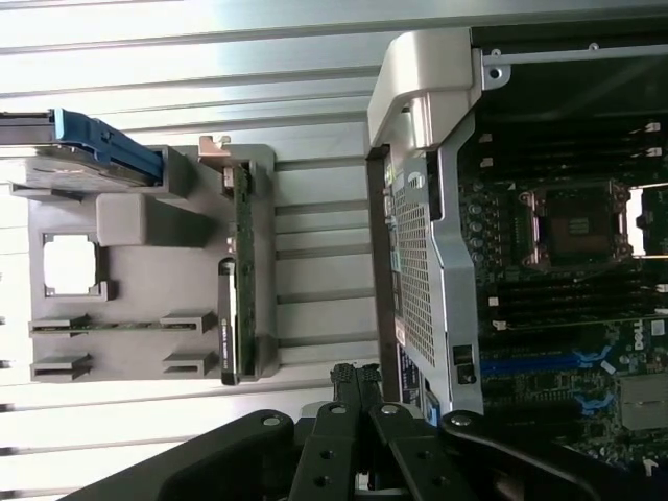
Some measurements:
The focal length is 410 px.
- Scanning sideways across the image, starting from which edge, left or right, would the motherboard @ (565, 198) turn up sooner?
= right
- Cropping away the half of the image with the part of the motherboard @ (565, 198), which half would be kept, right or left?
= left
